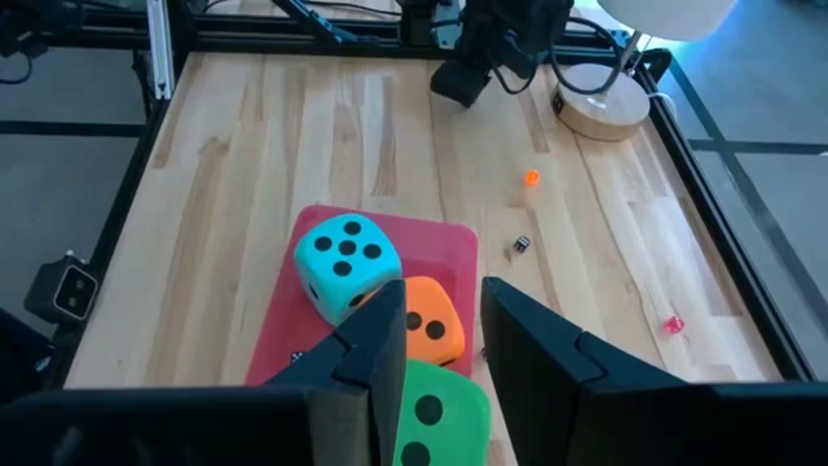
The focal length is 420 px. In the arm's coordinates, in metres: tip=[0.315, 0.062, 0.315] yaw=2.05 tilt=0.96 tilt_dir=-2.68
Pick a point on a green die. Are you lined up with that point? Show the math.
Green die: pixel (435, 414)
Going straight down, the gripper lands at: (422, 422)
Offset right in the image ≈ 0.008 m
Offset up in the image ≈ 0.005 m
Image right, in the arm's axes = (cos(yaw), sin(yaw)) = (cos(2.05), sin(2.05)) = (-0.461, 0.887)
Image up, in the arm's axes = (-sin(yaw), cos(yaw)) = (-0.887, -0.461)
Move = offset right × image right + offset up × image up = 0.008 × (-0.461, 0.887) + 0.005 × (-0.887, -0.461) = (-0.008, 0.005) m
Target = tip + move = (0.315, 0.062) + (-0.008, 0.005) = (0.307, 0.067) m
Length of the move = √((-0.008)² + 0.005²) = 0.009 m
Lined up (within 0.02 m)? 0.009 < 0.02, so yes
